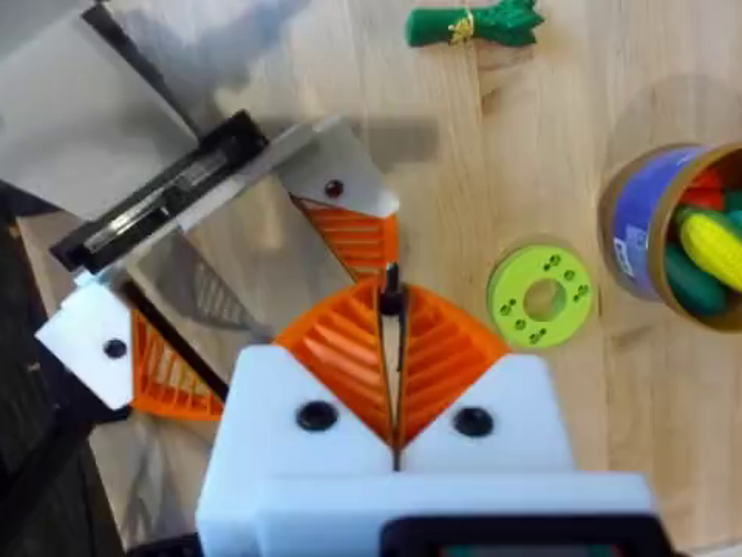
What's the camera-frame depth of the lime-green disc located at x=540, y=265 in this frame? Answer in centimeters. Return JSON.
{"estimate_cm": 46.2}
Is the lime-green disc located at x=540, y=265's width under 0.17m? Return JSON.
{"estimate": true}
